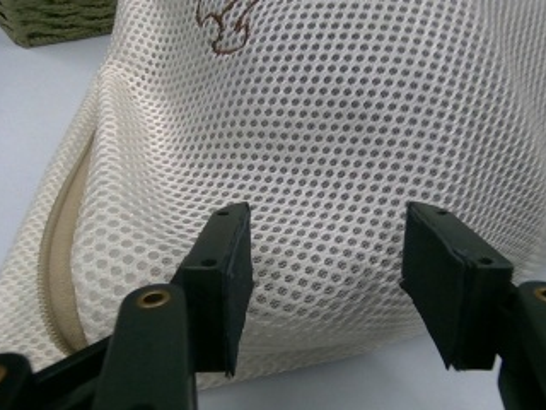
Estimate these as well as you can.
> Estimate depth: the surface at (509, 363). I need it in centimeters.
It's about 6.5 cm away.
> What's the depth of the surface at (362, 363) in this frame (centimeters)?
About 19.2 cm.
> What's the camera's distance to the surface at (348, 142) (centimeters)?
12.1 cm, roughly.
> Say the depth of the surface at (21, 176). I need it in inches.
Roughly 8.8 in.
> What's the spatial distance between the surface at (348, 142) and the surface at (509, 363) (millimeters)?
I get 77 mm.
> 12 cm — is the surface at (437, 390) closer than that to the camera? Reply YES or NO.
NO
